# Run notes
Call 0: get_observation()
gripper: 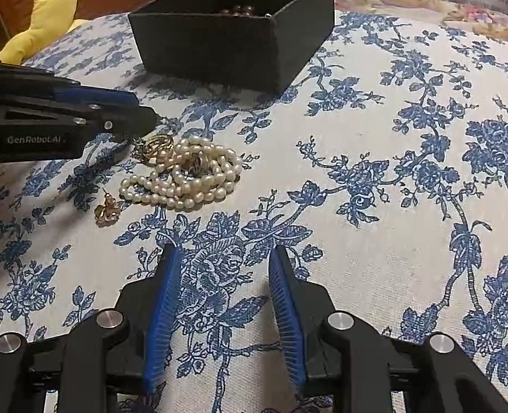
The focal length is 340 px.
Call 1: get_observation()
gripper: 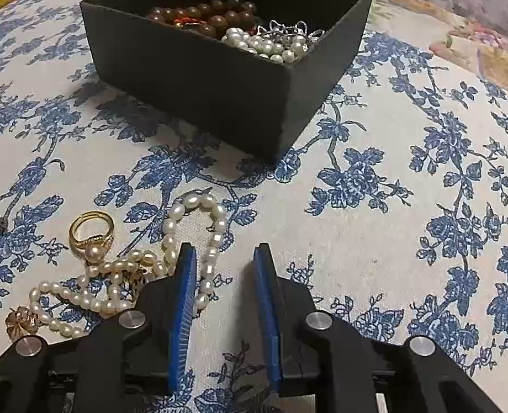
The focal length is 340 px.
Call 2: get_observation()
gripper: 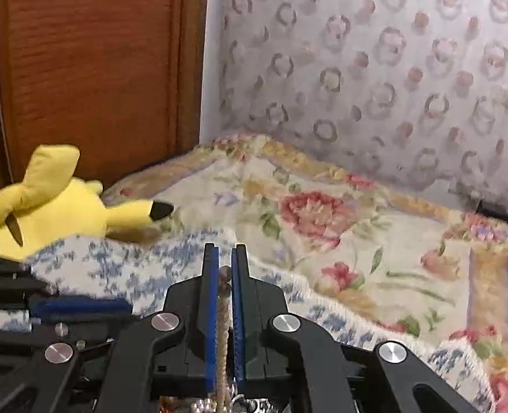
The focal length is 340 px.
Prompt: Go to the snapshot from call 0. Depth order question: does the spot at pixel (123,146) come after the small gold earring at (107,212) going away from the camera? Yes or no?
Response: Yes.

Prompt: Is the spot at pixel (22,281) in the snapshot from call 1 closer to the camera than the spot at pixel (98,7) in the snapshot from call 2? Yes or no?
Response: Yes.

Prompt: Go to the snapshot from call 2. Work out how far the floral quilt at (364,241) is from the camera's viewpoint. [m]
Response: About 1.009 m.

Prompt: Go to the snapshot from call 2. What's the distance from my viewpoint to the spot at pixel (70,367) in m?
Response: About 0.062 m.

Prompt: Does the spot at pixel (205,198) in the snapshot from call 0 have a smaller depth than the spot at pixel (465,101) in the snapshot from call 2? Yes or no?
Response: Yes.

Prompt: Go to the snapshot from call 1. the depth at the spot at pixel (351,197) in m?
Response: About 0.154 m.

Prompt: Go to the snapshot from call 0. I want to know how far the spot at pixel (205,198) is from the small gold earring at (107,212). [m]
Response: About 0.054 m.

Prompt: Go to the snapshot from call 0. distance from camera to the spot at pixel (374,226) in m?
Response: About 0.149 m.

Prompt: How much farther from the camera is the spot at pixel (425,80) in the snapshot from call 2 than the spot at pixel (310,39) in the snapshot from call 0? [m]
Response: 1.396 m.

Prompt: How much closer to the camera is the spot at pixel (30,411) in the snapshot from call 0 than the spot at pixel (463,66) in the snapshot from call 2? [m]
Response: 1.434 m.

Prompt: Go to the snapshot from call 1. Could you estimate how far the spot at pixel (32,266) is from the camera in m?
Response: About 0.123 m.

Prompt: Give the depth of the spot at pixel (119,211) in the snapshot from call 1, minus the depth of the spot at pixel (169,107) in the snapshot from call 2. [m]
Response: -1.144 m.

